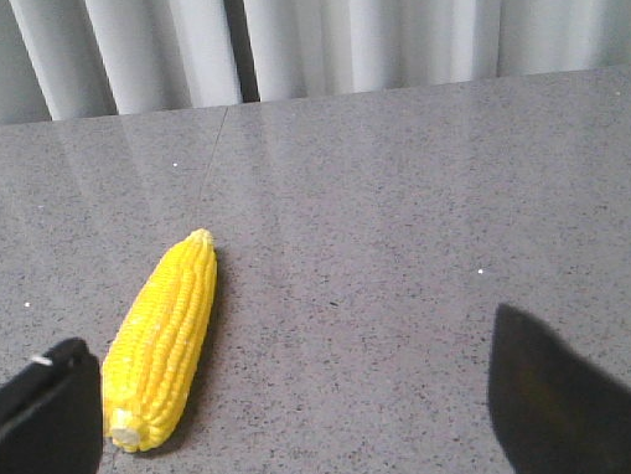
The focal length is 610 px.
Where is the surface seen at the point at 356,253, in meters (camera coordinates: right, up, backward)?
(0.031, -0.013, -0.469)

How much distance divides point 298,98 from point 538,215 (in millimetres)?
336

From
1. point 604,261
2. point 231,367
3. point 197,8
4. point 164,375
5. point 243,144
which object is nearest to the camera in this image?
point 164,375

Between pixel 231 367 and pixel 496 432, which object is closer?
pixel 496 432

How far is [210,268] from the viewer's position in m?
0.423

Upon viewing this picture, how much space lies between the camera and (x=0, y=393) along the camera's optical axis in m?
0.091

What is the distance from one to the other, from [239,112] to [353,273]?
0.324m

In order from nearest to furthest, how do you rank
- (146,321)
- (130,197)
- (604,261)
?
(146,321) < (604,261) < (130,197)

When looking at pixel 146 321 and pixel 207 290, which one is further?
pixel 207 290

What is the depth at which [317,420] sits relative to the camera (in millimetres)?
352

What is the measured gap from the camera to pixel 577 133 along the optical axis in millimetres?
581

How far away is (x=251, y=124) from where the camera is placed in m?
0.670

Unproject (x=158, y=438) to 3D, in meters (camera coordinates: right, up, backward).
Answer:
(-0.085, -0.108, -0.331)

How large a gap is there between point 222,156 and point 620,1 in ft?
1.500

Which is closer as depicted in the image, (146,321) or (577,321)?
(146,321)

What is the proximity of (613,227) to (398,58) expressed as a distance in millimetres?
344

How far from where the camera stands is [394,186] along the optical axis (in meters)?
0.539

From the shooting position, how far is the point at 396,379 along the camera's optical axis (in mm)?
370

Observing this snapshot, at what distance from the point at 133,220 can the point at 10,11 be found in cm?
36.1

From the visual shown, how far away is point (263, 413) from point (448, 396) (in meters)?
0.106

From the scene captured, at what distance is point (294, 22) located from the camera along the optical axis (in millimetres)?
695

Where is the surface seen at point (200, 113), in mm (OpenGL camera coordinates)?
(-136, 145, -709)

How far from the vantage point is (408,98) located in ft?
2.237
